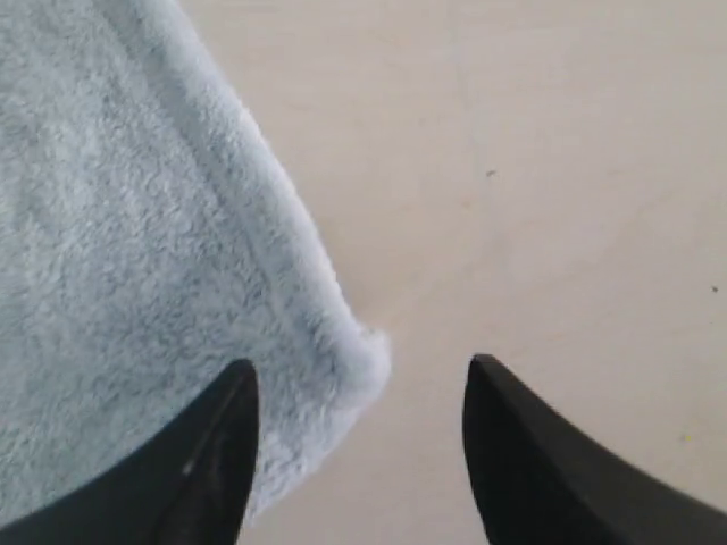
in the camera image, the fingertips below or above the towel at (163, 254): Below
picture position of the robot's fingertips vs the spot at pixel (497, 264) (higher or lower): Lower
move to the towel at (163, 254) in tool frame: Left: 0.06 m / up: 0.01 m / forward: 0.07 m
